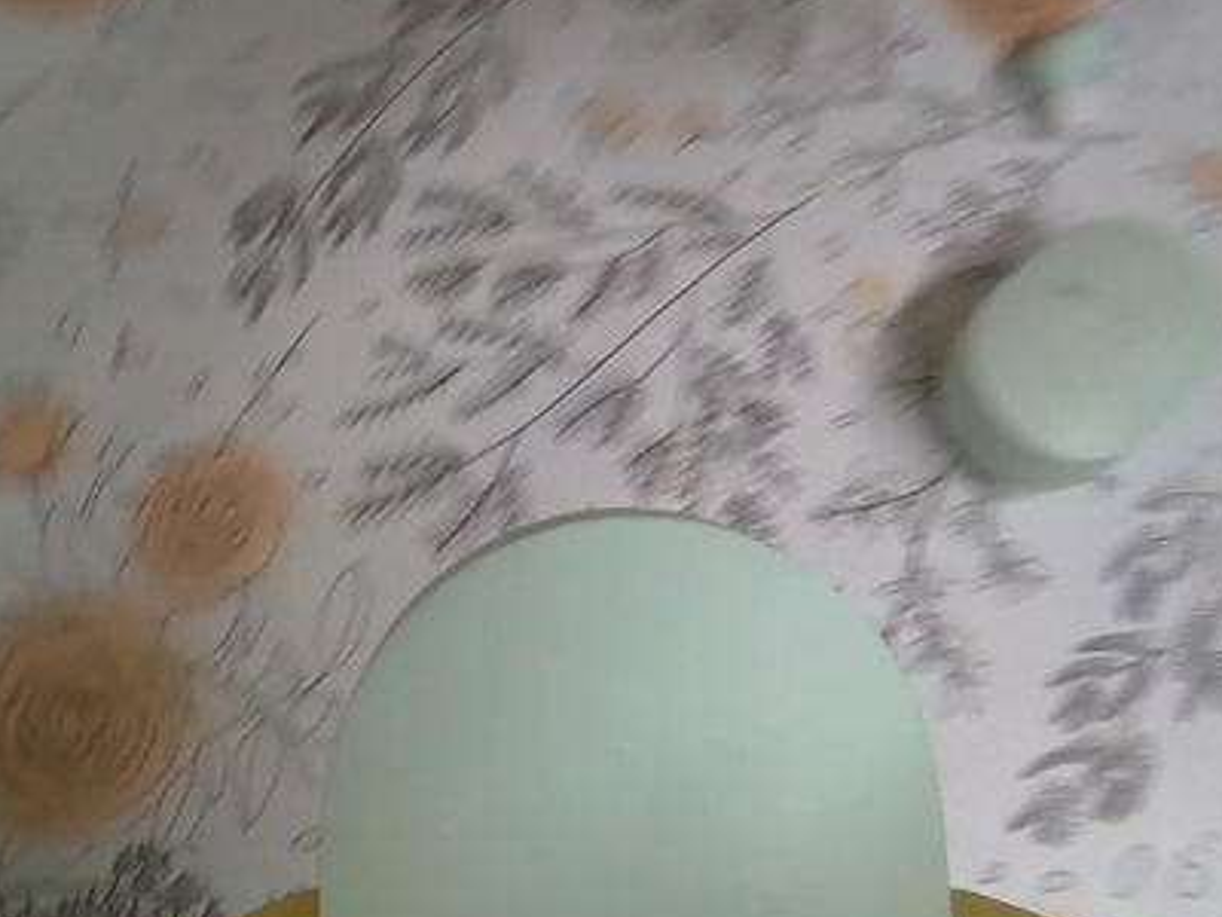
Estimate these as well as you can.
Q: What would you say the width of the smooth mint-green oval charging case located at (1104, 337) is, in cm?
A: I'd estimate 3.9 cm.
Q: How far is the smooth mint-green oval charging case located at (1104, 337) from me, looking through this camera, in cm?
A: Approximately 22.3 cm.
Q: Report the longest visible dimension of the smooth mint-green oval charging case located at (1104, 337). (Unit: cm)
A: Roughly 6.1 cm.
